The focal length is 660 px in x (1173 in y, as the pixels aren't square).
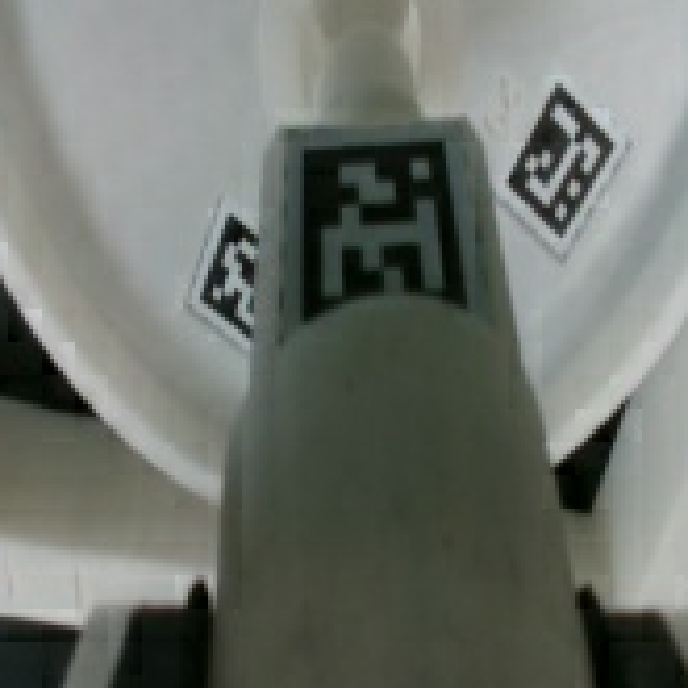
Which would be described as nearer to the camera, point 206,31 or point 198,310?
point 206,31

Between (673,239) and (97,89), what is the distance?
150mm

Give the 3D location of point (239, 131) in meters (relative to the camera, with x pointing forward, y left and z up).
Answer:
(0.168, 0.027, 0.031)

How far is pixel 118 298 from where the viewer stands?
186mm

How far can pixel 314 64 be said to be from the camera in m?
0.130

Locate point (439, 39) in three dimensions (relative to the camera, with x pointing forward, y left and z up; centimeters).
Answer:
(12.1, -1.8, 3.2)

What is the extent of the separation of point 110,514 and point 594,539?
15.7 cm

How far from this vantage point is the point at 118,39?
0.158m

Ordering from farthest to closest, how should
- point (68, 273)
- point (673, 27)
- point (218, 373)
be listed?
1. point (218, 373)
2. point (68, 273)
3. point (673, 27)

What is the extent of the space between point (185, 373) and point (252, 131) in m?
0.052

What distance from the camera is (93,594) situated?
0.657 feet

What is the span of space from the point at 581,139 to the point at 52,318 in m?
0.142

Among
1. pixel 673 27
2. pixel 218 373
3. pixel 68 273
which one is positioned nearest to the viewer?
pixel 673 27

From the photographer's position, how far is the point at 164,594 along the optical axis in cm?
20.2

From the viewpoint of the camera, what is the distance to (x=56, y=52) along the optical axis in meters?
0.159

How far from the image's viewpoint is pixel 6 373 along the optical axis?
203 millimetres

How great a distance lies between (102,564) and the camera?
19.8 centimetres

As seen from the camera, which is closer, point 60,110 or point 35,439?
point 60,110

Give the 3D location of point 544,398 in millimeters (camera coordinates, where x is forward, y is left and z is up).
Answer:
(198, -60, -9)

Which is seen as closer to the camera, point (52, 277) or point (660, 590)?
point (52, 277)

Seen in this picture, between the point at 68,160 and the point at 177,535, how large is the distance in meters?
0.071

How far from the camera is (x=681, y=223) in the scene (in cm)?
17.2

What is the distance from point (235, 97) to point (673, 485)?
0.441 ft
